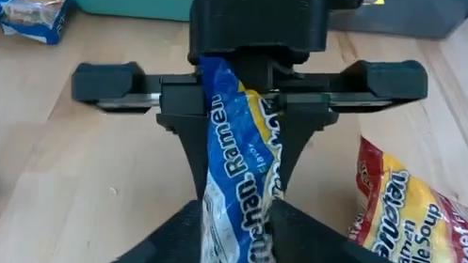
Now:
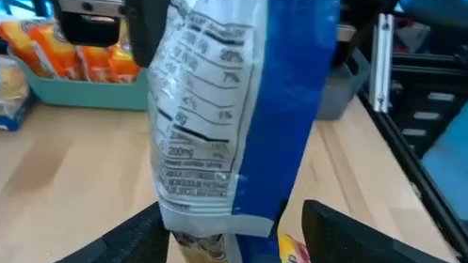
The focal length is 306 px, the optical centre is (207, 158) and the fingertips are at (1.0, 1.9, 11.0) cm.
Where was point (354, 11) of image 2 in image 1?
out of view
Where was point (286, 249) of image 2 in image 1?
[424, 198]
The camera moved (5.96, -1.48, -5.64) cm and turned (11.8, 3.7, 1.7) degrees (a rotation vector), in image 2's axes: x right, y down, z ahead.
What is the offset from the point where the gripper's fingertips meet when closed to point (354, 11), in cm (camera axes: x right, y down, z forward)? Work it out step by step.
Same point in image 1: out of view, so can't triangulate
Estimated depth ≈ 17.8 cm
Right of the camera ≈ 8.7 cm
Down from the camera ≈ -8.6 cm
Offset = (right, down, depth) − fingertips = (8.7, -8.6, 17.8) − (1.0, 1.9, 11.0) = (7.7, -10.5, 6.8) cm
Would the fingertips close on that exact spot? no
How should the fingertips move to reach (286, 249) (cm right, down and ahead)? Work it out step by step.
Same point in image 1: (424, 198)
Lens distortion: small
Corrected for the turn = (424, 198) rotated by (-11.8, -3.7, -1.7) degrees = (407, 255)
Shift in x = 407 − 286 = 121 px
Pixels from centre = 407 − 207 = 200 px
Depth = (focal length × move right − pixels from centre × move ahead) / shift = (306 × 5.96 − 200 × (-5.64)) / 121 = (1823.76 − (-1128)) / 121 = 2951.76 / 121 = 24.4 cm
Right of the camera = (x − centre x) × depth / focal length = (286 − 207) × 24.4 / 306 = 6.3 cm
Down from the camera = (y − centre y) × depth / focal length = (249 − 158) × 24.4 / 306 = 7.3 cm
Offset = (right, down, depth) − fingertips = (6.3, 7.3, 24.4) − (1.0, 1.9, 11.0) = (5.3, 5.4, 13.4) cm
Would the fingertips close on that exact spot? no
